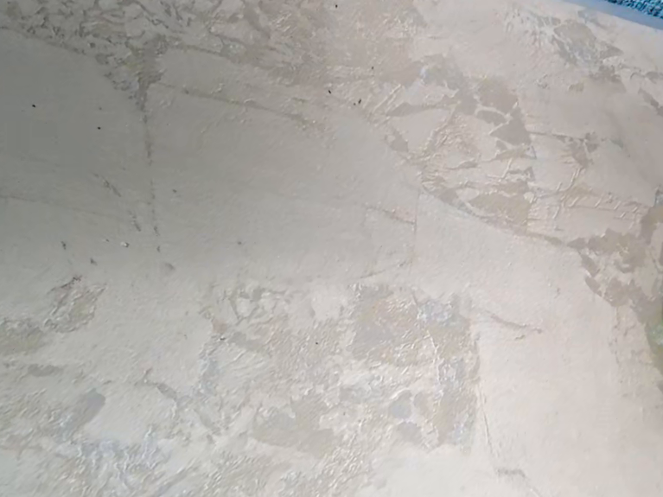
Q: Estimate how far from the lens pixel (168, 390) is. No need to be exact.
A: That's 28 cm.
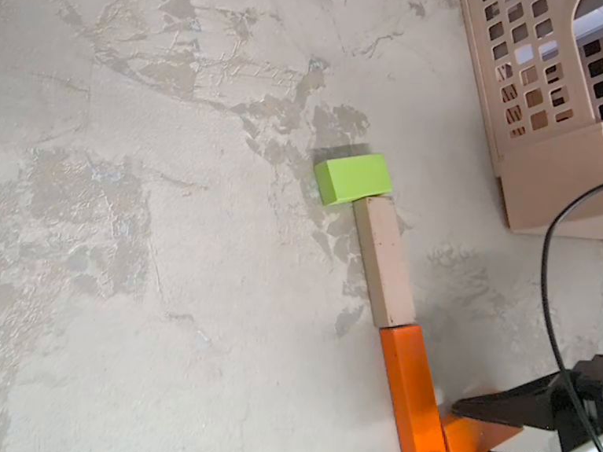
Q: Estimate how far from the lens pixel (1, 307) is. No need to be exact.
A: That's 25 cm.
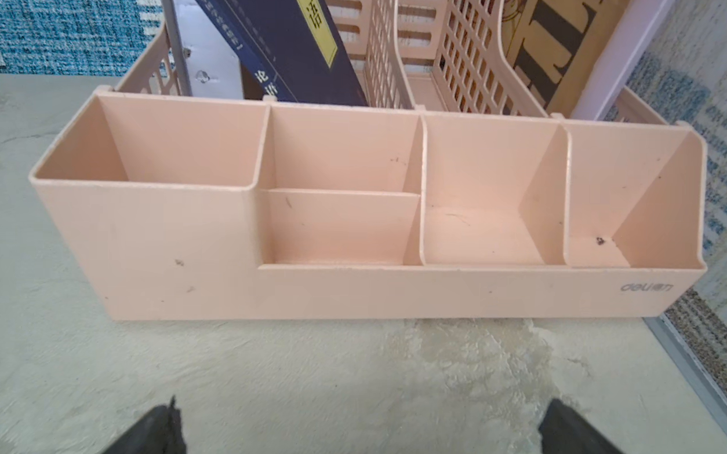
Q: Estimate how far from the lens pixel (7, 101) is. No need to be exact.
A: That's 35 cm.
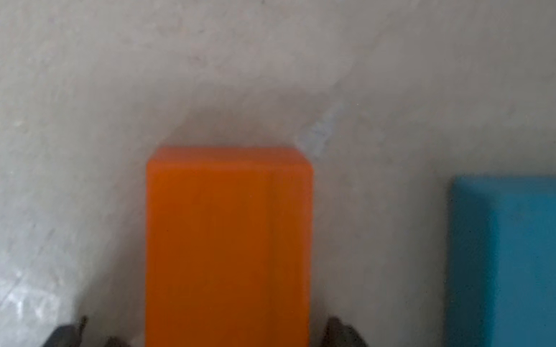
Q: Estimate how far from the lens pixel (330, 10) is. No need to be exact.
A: That's 9 cm.
